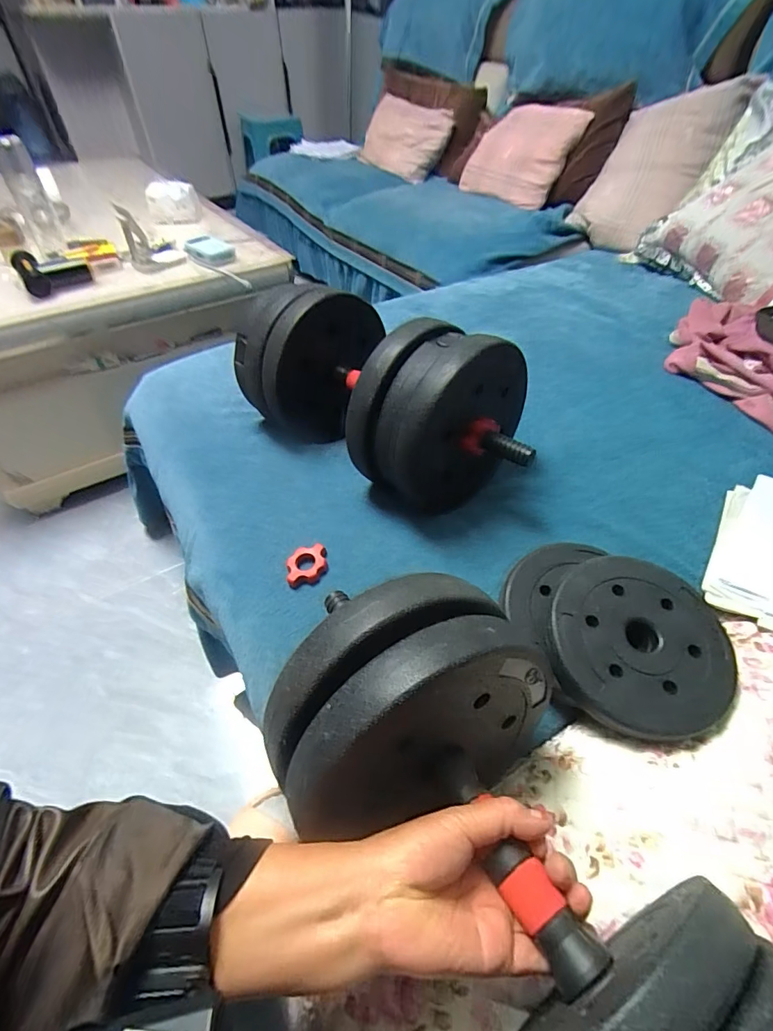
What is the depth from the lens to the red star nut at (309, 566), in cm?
53.4
